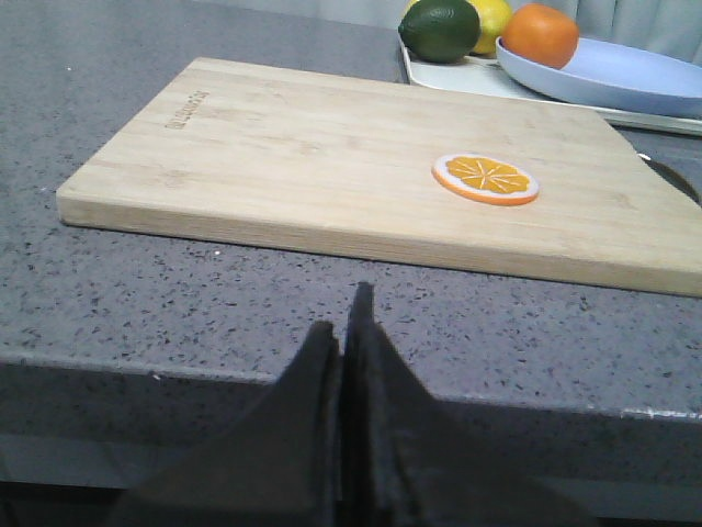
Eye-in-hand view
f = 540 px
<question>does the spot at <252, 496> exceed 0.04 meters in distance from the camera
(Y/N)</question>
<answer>Y</answer>
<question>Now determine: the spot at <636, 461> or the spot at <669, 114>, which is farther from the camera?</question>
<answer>the spot at <669, 114></answer>
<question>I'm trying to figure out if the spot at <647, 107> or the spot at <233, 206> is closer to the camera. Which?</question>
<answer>the spot at <233, 206></answer>
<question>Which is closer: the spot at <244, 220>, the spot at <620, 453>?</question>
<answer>the spot at <620, 453></answer>
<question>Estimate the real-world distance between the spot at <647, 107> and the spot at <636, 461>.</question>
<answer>approximately 0.353 meters</answer>
